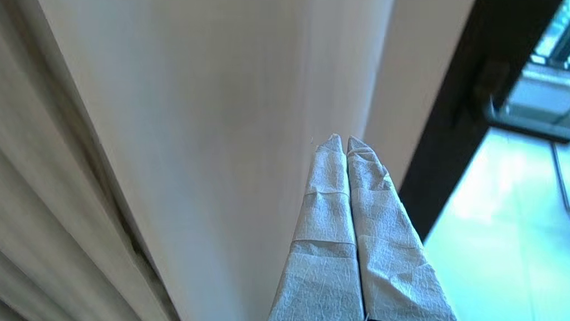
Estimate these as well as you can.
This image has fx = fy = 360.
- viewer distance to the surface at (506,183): 1724 mm
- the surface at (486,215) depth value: 1606 mm
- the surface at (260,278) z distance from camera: 635 mm
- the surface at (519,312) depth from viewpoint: 1327 mm
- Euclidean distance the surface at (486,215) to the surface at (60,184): 1700 mm
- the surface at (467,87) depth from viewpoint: 491 mm
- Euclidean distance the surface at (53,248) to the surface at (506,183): 1877 mm
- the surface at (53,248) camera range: 555 mm
